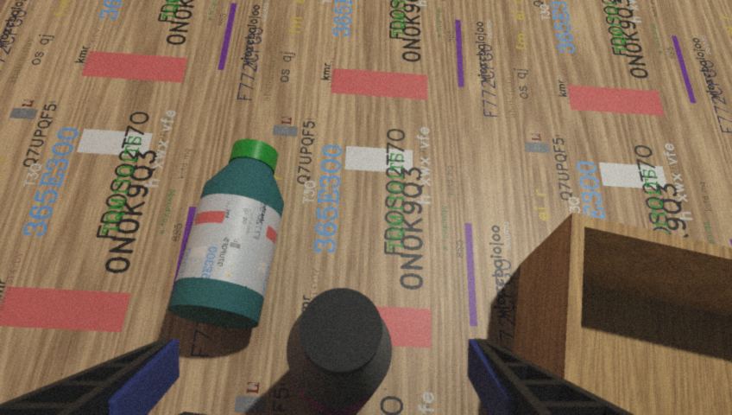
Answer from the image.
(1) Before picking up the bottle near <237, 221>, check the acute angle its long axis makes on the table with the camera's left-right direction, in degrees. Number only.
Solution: 83
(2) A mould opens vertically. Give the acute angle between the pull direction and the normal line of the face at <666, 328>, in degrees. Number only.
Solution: 0
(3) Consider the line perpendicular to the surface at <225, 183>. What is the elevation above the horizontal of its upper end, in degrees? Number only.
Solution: 76
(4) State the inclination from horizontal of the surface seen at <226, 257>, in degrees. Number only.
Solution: 12
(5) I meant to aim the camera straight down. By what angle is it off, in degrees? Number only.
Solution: 26
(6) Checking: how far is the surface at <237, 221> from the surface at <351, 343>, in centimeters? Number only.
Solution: 13.2
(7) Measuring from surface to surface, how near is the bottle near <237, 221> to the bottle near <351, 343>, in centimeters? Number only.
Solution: 2.9
